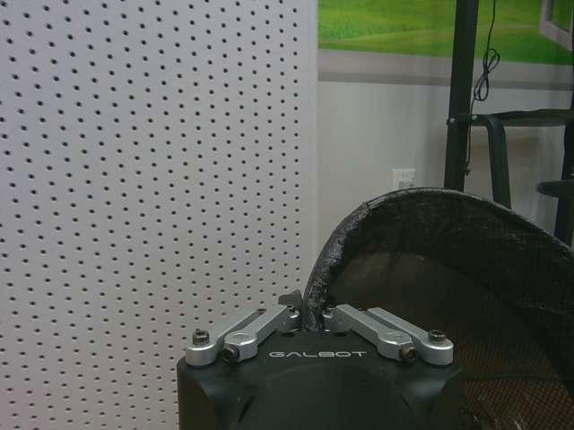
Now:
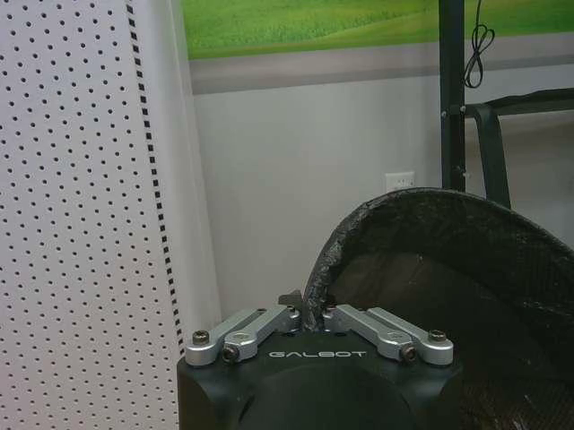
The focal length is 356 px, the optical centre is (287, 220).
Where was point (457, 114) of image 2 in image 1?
[466, 121]
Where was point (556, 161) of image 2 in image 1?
[521, 169]
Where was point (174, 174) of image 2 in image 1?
[311, 148]
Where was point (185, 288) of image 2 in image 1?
[304, 255]
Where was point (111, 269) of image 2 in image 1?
[249, 233]
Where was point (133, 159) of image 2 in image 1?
[281, 130]
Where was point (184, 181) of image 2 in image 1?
[315, 155]
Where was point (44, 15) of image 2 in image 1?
out of view
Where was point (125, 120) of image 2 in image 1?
[281, 93]
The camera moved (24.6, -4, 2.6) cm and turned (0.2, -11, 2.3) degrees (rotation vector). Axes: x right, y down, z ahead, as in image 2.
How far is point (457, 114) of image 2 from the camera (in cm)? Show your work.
Same point in image 1: (466, 121)
Lens distortion: small
With the camera's turn undone = (466, 121) rotated by (-0.2, 11, -2.3) degrees = (557, 100)
Parallax in x = 557 − 457 = 100 px
Pixels from centre = 557 − 287 = 270 px
Depth = (focal length × move right − pixels from centre × move ahead) / parallax = (356 × 24.6 − 270 × 2.6) / 100 = (8757.6 − 702) / 100 = 8055.6 / 100 = 80.6 cm
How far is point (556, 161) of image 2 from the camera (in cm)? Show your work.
Same point in image 1: (521, 169)
Lens distortion: small
With the camera's turn undone = (521, 169) rotated by (-0.2, 11, -2.3) degrees = (632, 149)
Parallax in x = 632 − 556 = 76 px
Pixels from centre = 632 − 287 = 345 px
Depth = (focal length × move right − pixels from centre × move ahead) / parallax = (356 × 24.6 − 345 × 2.6) / 76 = (8757.6 − 897) / 76 = 7860.6 / 76 = 103.4 cm
